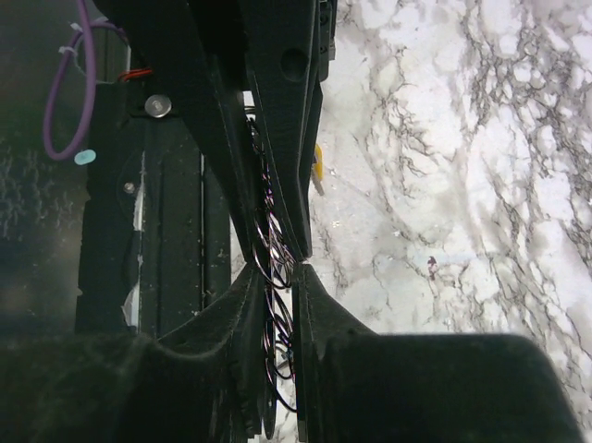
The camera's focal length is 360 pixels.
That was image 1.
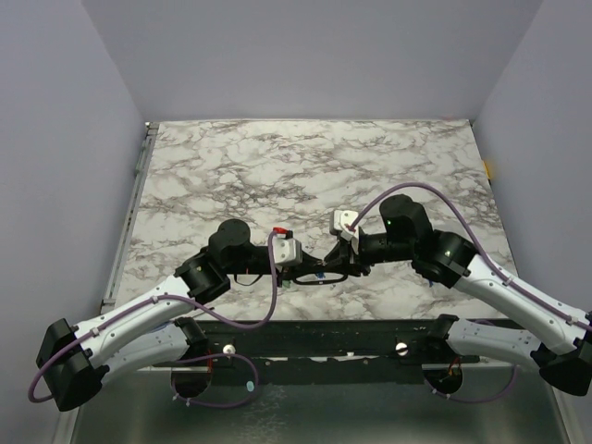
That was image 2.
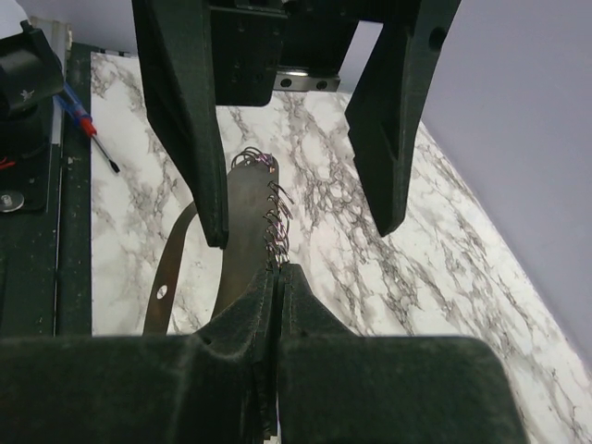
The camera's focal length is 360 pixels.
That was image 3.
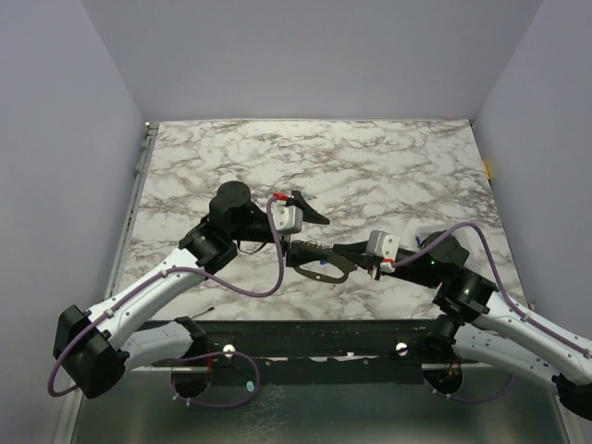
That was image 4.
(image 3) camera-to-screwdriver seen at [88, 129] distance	479 mm
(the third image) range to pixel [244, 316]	89 mm
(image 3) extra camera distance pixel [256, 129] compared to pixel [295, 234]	108 mm
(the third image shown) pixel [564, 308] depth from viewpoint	627 mm
